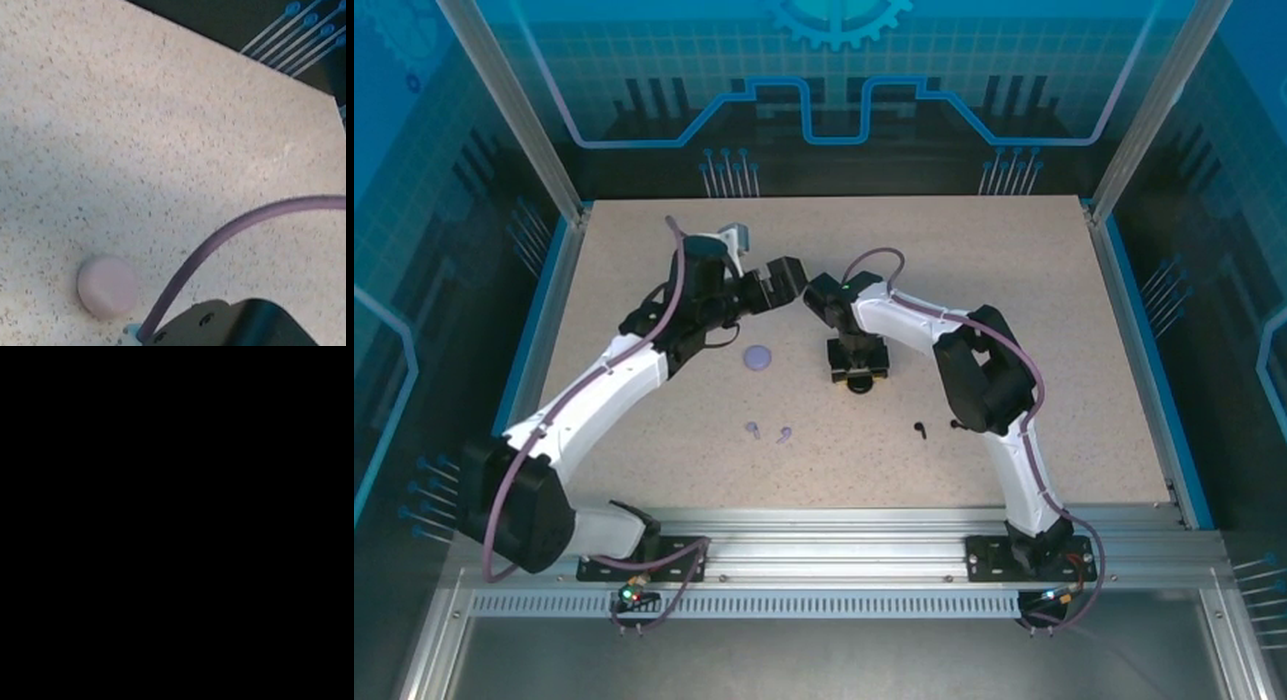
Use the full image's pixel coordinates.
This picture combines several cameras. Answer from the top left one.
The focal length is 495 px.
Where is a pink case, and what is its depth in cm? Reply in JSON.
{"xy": [109, 284], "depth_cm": 36.5}
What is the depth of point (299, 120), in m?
0.684
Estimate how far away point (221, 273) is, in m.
0.475
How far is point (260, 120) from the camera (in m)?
0.618
